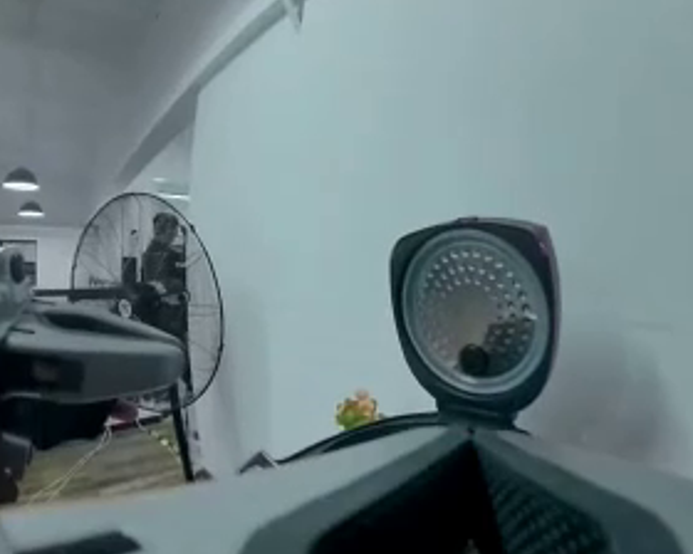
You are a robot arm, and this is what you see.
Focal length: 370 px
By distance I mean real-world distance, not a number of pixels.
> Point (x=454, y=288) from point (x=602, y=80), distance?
Just about 17.2 inches.
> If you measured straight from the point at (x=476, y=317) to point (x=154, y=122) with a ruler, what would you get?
They're about 109.9 inches apart.
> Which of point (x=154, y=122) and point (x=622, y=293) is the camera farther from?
Point (x=154, y=122) is more distant.
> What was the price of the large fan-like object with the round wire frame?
The photo cannot tell that.
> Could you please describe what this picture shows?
The picture shows an indoor space with a pale wall, a dark-cased object with a round, dotted, reflective face in front, parts of a gripper or similar equipment, a large round wire frame with a person visible behind it, and hanging lamps at the left.
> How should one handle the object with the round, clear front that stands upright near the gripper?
It should be gripped gently by its dark outer casing, avoiding pressure on the clear round front.
